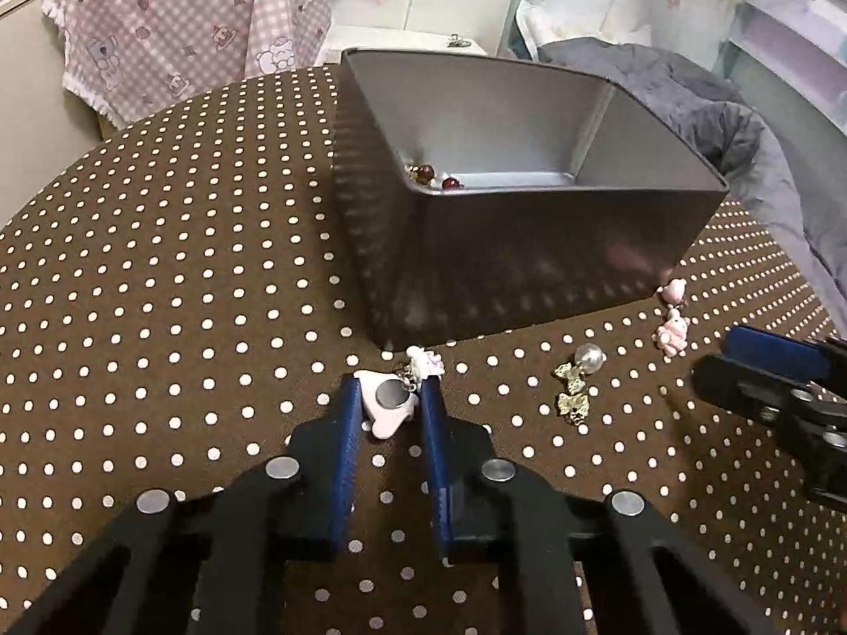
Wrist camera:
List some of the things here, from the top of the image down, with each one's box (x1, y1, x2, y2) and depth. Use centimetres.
- dark brown box: [334, 50, 728, 350]; 9.2 cm
- gold bow earring: [553, 343, 606, 425]; 13.2 cm

